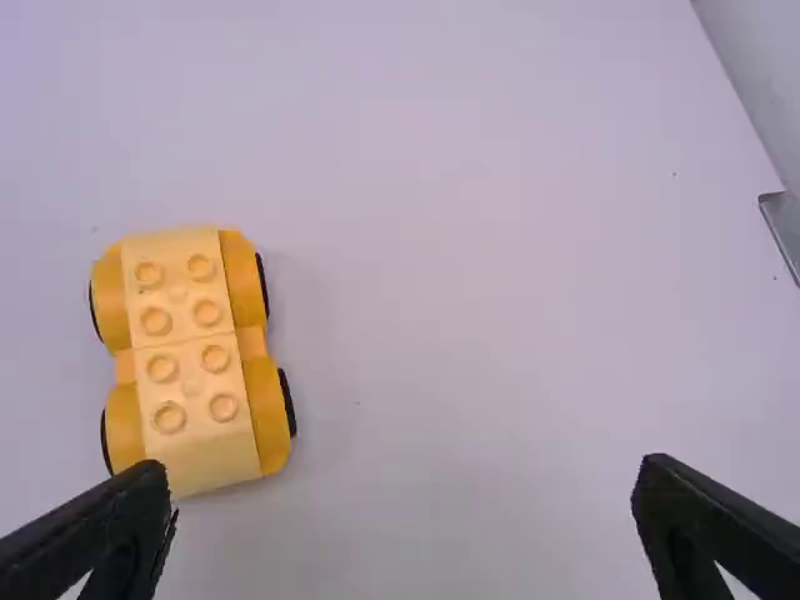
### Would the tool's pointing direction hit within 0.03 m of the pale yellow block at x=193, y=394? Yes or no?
no

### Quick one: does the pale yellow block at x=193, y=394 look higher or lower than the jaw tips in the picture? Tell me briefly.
The pale yellow block at x=193, y=394 is higher in the picture.

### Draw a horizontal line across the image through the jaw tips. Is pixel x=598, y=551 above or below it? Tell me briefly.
In the image, pixel x=598, y=551 is below the jaw tips.

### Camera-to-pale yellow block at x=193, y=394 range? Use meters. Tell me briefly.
Its depth is about 0.154 m.

